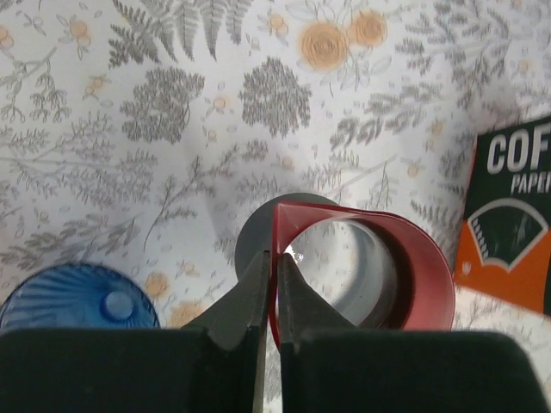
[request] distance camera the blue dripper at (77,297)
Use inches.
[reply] 11 in or so.
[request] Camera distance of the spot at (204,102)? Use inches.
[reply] Estimated at 12 in.
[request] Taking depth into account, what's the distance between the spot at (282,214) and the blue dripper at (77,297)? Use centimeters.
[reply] Somewhere around 20 cm.
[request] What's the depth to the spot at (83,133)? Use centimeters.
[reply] Depth: 29 cm.
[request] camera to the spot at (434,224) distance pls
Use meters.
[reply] Close to 0.32 m.
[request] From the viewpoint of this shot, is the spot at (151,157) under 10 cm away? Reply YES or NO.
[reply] NO
